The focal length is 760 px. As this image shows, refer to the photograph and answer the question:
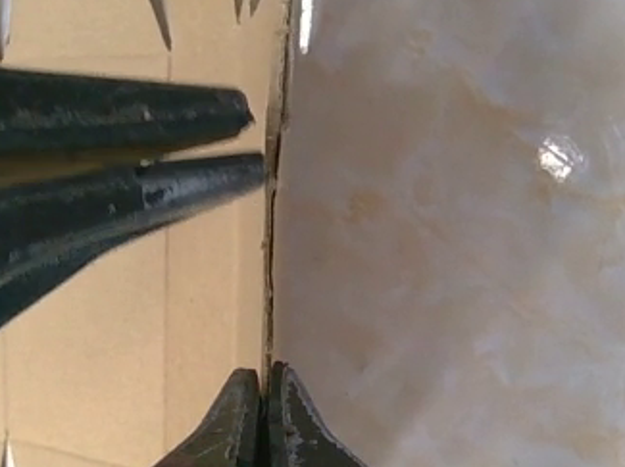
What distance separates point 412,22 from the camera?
25.6cm

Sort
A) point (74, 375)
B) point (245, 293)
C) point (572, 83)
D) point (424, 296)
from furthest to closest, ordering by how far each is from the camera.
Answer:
1. point (74, 375)
2. point (245, 293)
3. point (424, 296)
4. point (572, 83)

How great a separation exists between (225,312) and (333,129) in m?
0.08

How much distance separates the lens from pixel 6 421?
0.33 m

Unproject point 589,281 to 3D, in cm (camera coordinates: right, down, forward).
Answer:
(8.6, 1.5, 23.6)

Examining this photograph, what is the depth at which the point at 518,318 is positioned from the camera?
0.24 m

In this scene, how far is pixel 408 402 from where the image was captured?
0.26 meters

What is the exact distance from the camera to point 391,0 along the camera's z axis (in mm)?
258

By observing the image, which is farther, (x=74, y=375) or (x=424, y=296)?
(x=74, y=375)

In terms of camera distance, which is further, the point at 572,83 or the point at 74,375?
the point at 74,375

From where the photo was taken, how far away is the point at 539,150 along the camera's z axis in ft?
0.79

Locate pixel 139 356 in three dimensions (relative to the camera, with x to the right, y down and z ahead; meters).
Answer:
(-0.070, 0.050, 0.299)

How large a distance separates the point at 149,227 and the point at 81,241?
0.01 m

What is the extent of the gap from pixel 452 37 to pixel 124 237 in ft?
0.58

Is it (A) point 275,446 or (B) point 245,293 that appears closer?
(A) point 275,446

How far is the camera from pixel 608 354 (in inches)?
9.21

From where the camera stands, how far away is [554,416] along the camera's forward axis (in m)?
0.24

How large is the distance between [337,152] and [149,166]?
0.558 feet

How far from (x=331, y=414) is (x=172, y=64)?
0.463ft

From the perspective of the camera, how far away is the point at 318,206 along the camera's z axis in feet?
0.89

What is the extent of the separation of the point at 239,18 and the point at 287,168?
0.06m

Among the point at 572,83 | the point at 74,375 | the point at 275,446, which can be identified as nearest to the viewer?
the point at 275,446

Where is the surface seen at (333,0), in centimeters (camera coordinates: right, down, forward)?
(0.7, -8.0, 26.7)
